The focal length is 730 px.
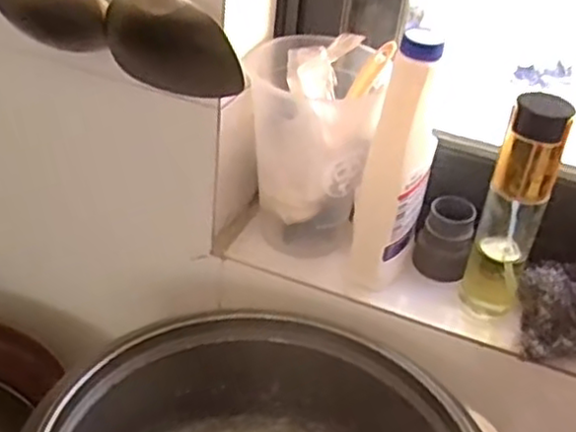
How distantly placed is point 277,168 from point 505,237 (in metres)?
0.183

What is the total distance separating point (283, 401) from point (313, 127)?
22.7cm

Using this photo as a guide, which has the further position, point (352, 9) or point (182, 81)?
point (352, 9)

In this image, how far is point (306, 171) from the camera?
56.5 cm

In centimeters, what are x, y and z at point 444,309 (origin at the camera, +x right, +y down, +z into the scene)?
(13.4, 8.0, 62.1)

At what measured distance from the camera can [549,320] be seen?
532 millimetres

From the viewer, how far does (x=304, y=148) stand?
55.3 cm

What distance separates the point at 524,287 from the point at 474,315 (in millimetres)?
47

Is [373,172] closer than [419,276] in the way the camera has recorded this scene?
Yes

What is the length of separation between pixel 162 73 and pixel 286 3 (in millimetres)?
130

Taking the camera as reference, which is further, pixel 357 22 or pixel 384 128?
pixel 357 22

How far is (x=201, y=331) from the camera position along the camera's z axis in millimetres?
549

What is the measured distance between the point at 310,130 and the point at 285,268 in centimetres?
13.1

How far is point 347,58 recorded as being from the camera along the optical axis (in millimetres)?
604

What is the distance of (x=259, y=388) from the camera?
595 mm

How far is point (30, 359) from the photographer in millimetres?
691

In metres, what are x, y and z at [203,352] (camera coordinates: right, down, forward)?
(-0.068, 0.110, 0.586)

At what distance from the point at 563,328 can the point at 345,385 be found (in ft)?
0.562

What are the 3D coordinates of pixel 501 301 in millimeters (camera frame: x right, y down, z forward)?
(171, 68, 582)

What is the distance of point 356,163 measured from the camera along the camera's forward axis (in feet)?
1.840

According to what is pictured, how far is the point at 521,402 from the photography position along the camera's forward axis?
608mm
